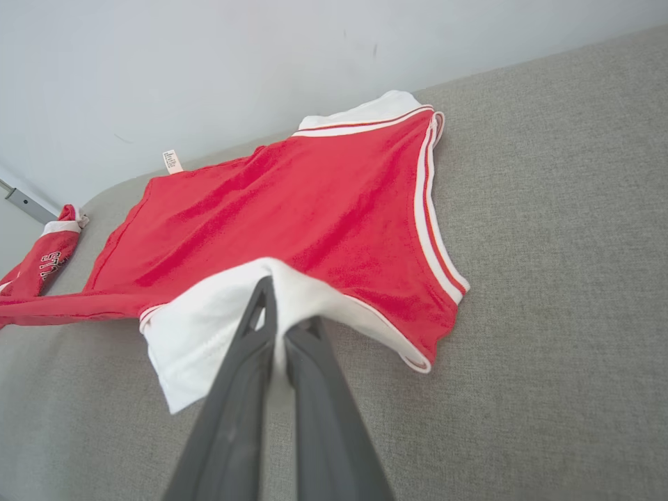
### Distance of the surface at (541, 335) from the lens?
~7.4 inches.

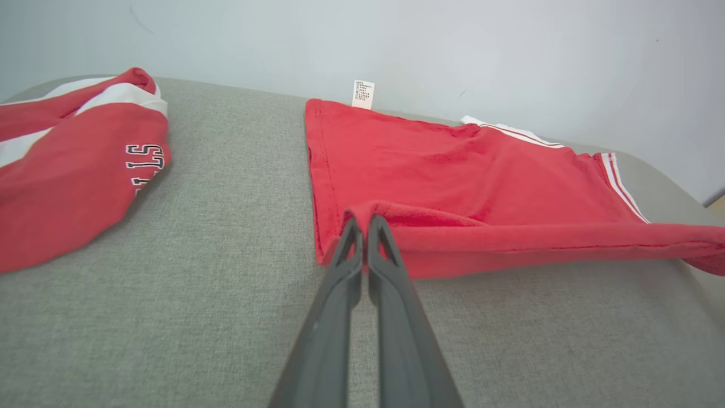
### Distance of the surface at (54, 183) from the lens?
~5.6 inches.

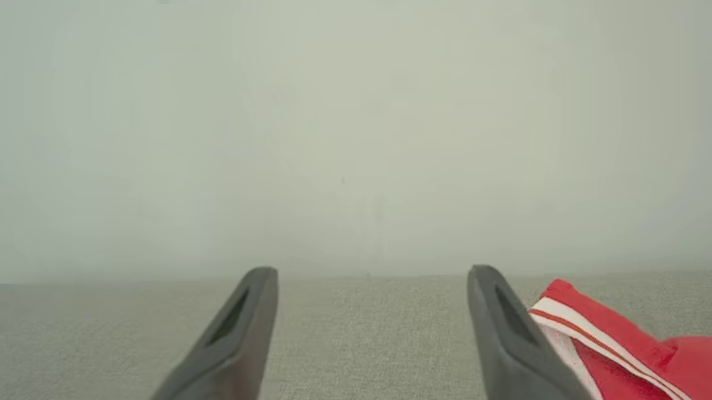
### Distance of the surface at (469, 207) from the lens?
~19.7 inches.

